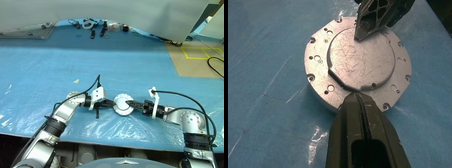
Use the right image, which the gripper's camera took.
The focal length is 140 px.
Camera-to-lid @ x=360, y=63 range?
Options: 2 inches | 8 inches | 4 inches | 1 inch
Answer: 4 inches
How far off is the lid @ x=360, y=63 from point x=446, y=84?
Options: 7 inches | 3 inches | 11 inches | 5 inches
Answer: 5 inches
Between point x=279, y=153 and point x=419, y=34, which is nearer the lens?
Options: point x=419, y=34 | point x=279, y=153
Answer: point x=279, y=153
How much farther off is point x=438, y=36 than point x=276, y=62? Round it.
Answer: 2 inches
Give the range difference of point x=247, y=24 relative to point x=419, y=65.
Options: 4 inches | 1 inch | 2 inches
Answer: 2 inches
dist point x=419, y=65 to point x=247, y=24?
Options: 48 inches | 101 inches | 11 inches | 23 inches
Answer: 11 inches
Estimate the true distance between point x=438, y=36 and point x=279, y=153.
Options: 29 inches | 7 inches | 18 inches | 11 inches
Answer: 11 inches
